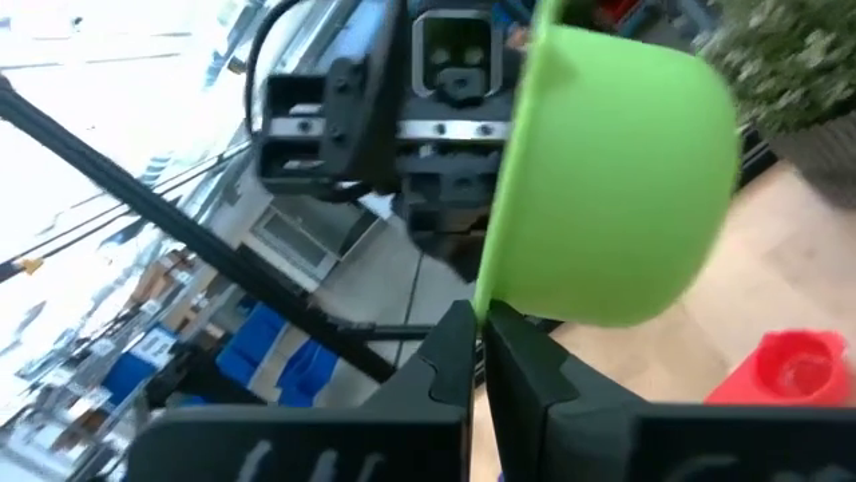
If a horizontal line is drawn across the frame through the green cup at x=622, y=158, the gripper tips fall below it.
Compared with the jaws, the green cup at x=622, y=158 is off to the right.
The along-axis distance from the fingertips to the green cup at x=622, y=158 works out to 0.9 cm.
